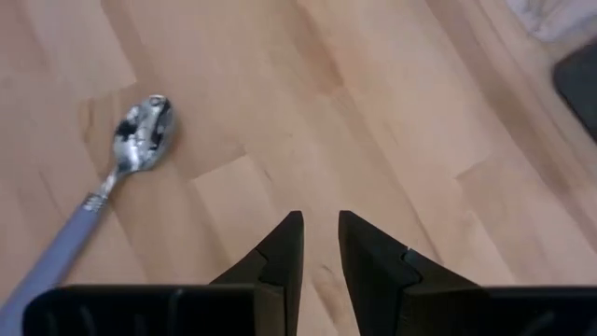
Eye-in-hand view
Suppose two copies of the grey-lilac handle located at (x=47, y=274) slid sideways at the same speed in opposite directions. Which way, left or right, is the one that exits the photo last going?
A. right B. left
A
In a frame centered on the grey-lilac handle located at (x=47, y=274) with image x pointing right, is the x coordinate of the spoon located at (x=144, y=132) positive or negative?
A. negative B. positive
B
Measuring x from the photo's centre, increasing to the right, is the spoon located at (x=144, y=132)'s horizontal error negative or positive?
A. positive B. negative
B
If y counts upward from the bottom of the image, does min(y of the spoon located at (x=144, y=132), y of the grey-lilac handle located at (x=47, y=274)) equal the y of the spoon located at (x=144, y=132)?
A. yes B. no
B
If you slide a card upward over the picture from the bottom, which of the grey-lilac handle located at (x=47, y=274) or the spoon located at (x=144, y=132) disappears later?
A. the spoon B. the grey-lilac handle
A
